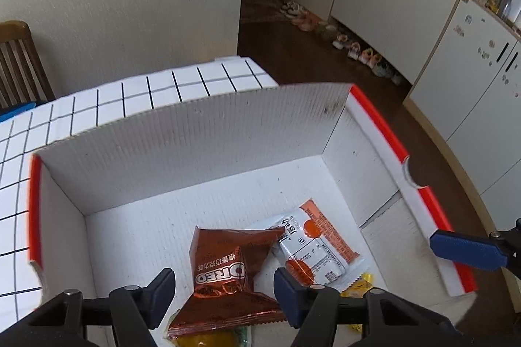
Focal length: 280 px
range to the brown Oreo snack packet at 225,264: 7.1 inches
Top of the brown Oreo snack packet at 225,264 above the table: 2.4 inches
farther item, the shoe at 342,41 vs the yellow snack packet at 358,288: the shoe
